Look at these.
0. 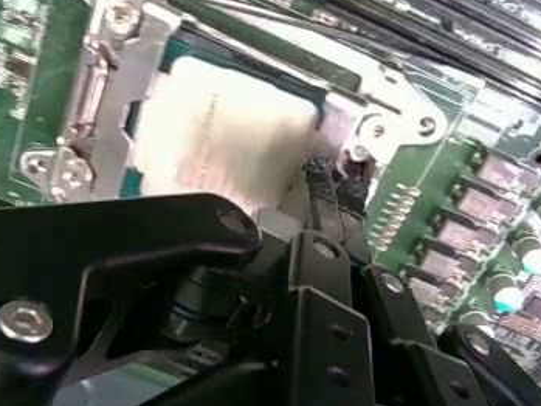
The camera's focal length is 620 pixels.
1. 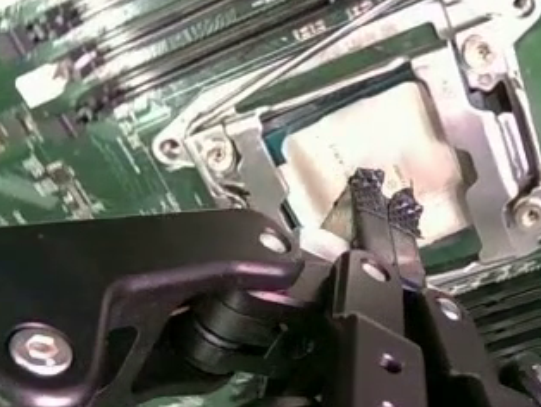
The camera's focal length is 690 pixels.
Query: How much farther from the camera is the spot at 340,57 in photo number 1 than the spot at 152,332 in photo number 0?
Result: 6.2 centimetres
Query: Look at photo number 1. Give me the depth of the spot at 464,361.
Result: 10.4 centimetres
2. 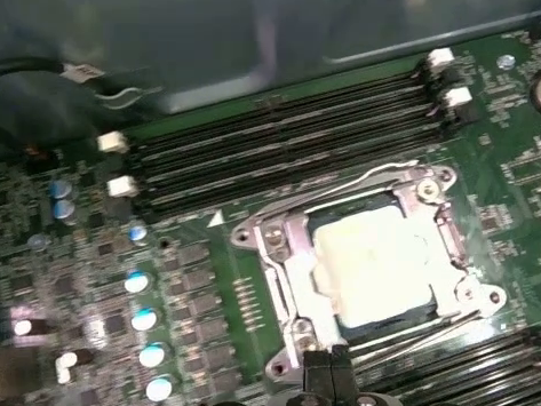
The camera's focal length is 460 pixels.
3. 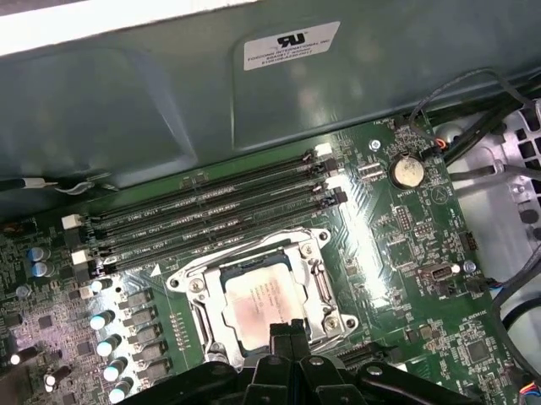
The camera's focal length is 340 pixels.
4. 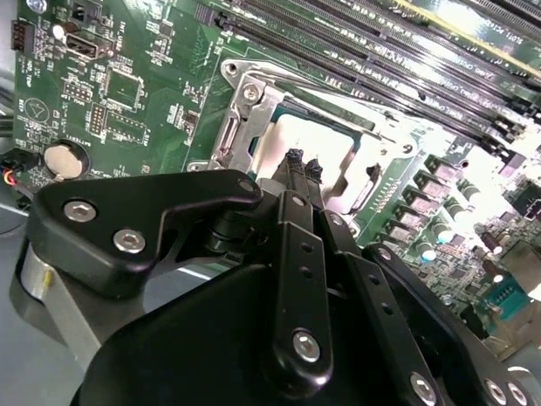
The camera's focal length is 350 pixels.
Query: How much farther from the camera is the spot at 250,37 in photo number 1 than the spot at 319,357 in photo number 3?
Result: 5.4 centimetres
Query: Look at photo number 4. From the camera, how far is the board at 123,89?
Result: 16.5 centimetres
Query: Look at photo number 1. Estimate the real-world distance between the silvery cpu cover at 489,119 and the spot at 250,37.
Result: 6.0 centimetres
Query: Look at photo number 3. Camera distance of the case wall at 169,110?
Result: 12.7 centimetres
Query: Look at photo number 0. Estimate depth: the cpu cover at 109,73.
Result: 15.8 centimetres
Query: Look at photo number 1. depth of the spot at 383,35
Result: 16.5 centimetres
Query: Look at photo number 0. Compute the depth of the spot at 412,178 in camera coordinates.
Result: 17.0 centimetres
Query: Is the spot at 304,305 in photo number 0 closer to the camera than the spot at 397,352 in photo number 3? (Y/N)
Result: Y
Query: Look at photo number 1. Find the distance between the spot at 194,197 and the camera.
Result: 19.1 centimetres
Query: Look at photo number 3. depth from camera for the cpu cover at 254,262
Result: 20.0 centimetres
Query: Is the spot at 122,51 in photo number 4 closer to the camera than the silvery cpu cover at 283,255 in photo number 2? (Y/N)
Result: Y
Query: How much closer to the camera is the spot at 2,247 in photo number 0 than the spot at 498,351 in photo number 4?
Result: 12.9 centimetres
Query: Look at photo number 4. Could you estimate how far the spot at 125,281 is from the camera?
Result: 6.8 centimetres
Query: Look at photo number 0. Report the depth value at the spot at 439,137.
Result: 16.3 centimetres
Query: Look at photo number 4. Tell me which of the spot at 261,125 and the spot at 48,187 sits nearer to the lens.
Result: the spot at 48,187
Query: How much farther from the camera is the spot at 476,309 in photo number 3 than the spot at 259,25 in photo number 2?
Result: 4.5 centimetres
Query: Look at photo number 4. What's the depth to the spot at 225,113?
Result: 16.6 centimetres
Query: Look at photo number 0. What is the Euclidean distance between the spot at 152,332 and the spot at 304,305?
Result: 3.0 centimetres
